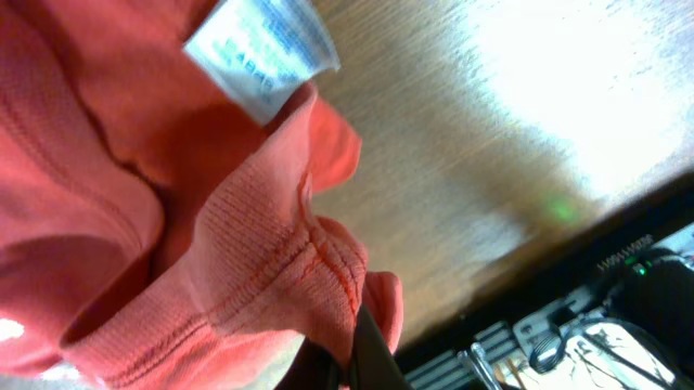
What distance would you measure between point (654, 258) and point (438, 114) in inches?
8.18

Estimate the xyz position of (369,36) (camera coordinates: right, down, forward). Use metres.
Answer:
(0.010, -0.074, 0.162)

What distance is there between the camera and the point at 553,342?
28.0cm

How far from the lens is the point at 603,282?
261 millimetres

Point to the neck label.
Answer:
(258, 54)

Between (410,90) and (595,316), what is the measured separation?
0.779ft

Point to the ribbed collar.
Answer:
(271, 249)

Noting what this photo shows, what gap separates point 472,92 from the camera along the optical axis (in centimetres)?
18.9

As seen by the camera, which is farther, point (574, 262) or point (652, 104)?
point (574, 262)

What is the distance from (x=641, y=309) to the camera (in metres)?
0.249

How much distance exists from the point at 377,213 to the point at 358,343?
5.84 inches

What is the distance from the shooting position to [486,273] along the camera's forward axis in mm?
271

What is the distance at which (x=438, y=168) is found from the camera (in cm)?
20.9

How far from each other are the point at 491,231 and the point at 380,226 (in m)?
0.086

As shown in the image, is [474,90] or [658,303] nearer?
[474,90]

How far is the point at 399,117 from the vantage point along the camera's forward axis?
18.6 centimetres

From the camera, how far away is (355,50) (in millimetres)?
163

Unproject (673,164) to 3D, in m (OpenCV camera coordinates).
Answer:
(0.241, -0.024, 0.258)

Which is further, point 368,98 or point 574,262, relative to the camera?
point 574,262
